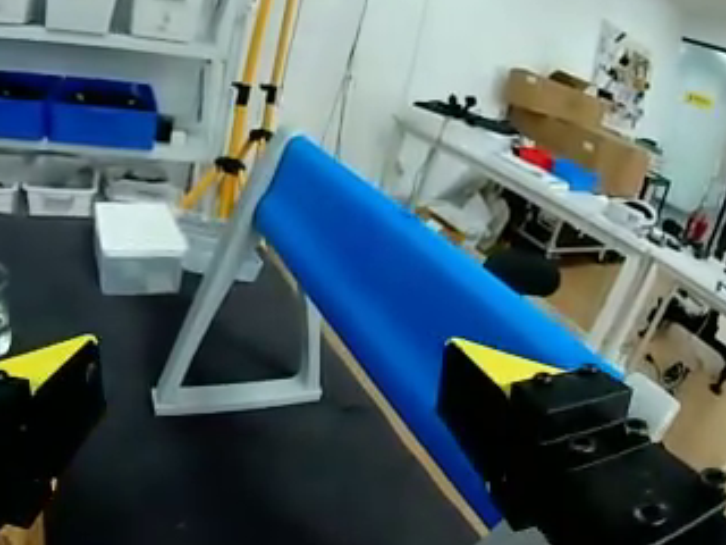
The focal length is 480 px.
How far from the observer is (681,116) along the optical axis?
455.6cm

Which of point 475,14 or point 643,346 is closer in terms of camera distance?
point 643,346

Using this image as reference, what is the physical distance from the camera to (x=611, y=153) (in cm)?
273.4

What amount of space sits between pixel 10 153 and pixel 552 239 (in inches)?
122.10

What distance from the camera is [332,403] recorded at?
482 mm

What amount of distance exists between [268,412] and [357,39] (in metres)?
2.379

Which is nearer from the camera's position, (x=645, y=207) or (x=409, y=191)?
(x=645, y=207)

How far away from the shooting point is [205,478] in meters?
0.356

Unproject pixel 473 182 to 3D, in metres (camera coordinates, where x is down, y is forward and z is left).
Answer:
(-0.619, 3.372, -0.808)

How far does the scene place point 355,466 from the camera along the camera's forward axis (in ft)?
1.359

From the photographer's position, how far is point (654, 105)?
442.2 centimetres

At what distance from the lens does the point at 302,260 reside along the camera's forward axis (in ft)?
0.900

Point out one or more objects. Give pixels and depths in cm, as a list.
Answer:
- white box [141, 241]: 52.5 cm

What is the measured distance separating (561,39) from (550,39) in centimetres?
16.1

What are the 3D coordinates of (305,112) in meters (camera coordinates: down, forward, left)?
(-0.865, 2.480, 0.305)

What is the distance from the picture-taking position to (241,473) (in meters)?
0.373

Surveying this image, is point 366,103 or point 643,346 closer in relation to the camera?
point 643,346

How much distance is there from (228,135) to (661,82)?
4.924m
